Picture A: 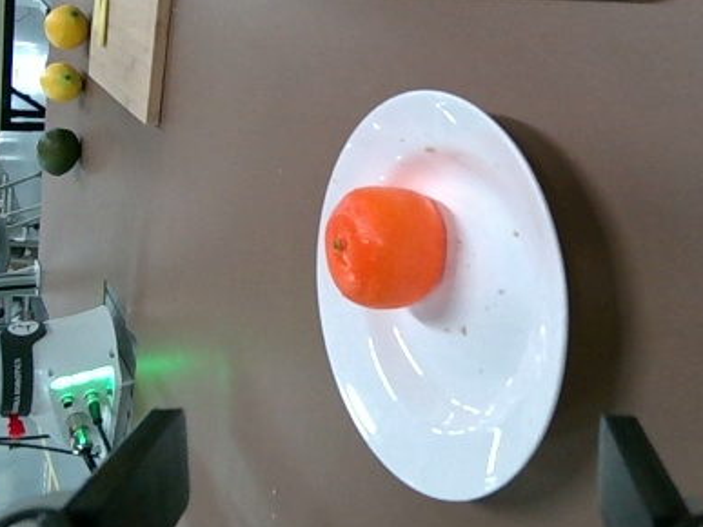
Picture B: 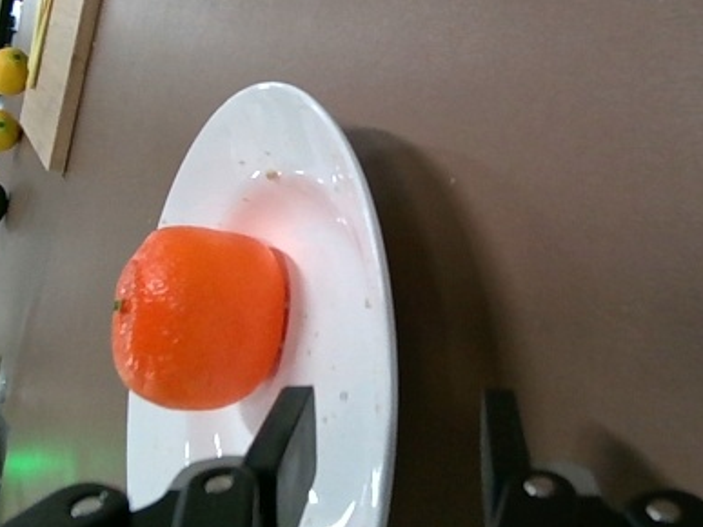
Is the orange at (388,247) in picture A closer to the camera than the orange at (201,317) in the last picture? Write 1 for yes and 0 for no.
0

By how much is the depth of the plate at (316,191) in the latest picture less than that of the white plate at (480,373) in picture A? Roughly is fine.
135 millimeters.

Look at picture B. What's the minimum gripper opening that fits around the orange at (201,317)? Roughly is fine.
66 millimeters.

